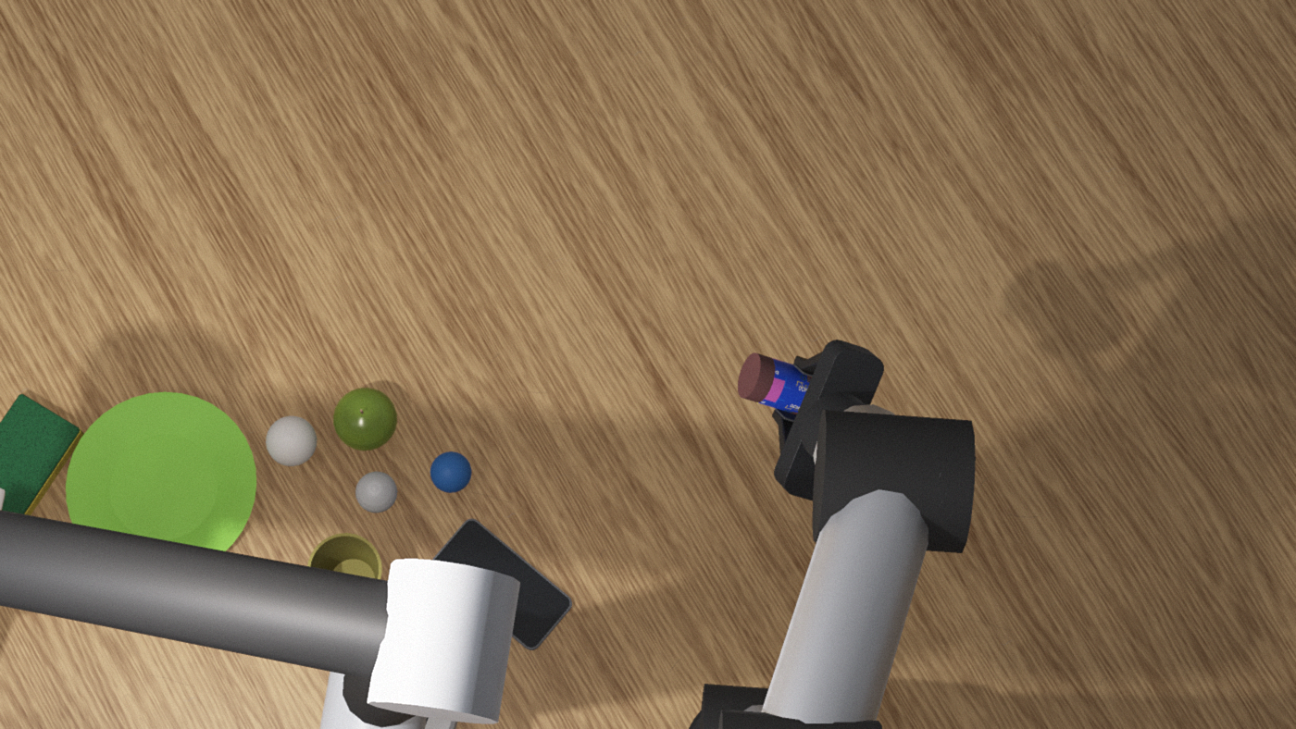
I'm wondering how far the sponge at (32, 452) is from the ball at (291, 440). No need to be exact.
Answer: 0.3 metres
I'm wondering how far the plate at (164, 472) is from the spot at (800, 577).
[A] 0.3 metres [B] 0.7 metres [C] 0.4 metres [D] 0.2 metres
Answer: B
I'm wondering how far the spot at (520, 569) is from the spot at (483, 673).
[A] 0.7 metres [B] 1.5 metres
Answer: A
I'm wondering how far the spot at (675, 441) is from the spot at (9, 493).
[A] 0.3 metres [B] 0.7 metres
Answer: B
